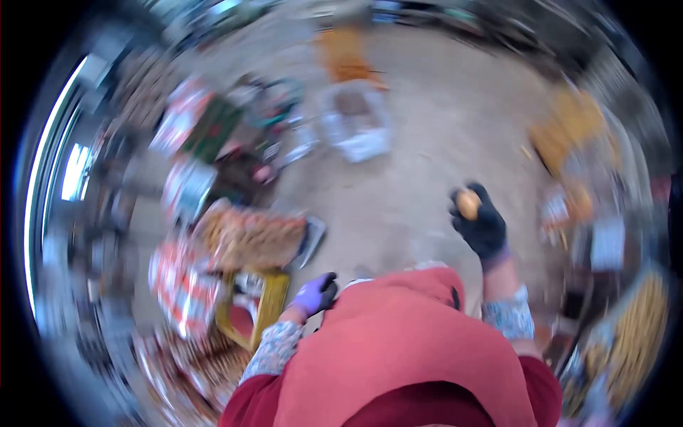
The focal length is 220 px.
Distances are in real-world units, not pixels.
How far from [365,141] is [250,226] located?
806 mm

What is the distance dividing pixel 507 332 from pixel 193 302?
1337 millimetres

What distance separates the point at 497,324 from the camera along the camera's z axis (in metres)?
0.278

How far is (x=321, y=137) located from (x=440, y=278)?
117.4cm

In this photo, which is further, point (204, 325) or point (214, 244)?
point (204, 325)

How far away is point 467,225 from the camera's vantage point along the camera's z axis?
1.108 feet

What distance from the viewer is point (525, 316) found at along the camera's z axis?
0.255 meters

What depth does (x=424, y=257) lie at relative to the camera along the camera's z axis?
1218 millimetres

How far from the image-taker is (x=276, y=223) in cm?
96.0

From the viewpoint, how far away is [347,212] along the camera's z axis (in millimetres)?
1351

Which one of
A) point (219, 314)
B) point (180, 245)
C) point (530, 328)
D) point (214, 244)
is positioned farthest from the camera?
point (219, 314)

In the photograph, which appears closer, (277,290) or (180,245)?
(180,245)

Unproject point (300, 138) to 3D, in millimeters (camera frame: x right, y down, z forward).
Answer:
(-366, -603, 1446)

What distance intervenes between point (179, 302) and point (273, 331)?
3.321 feet

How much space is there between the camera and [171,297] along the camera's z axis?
0.887 meters

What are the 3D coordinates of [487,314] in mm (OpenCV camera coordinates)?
(237, 160, 304)

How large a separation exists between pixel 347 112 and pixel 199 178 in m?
0.902

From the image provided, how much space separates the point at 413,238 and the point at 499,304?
3.136 feet

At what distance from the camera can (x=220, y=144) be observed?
39.24 inches

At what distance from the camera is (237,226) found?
749 mm

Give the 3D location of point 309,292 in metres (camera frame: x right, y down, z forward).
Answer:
(-0.094, 0.151, 0.452)

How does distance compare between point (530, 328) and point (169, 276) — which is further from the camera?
point (169, 276)

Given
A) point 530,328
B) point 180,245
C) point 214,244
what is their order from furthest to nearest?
point 180,245, point 214,244, point 530,328
